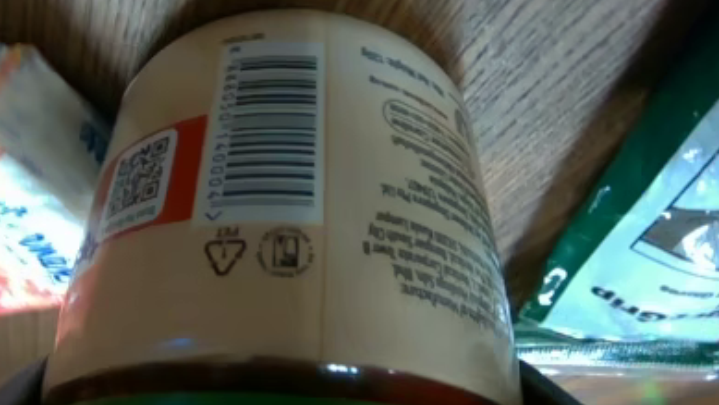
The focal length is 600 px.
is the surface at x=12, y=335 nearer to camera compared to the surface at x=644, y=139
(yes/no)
No
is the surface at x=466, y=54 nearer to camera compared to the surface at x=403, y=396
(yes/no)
No
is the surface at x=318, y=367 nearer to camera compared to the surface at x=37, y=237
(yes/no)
Yes
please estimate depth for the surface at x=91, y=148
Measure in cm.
Approx. 10.7 centimeters
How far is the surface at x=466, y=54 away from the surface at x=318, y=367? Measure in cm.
Approx. 6.5 centimeters
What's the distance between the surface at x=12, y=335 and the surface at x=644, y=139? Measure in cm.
Approx. 22.1 centimeters
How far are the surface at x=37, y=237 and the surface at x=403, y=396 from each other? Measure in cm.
Approx. 7.8 centimeters
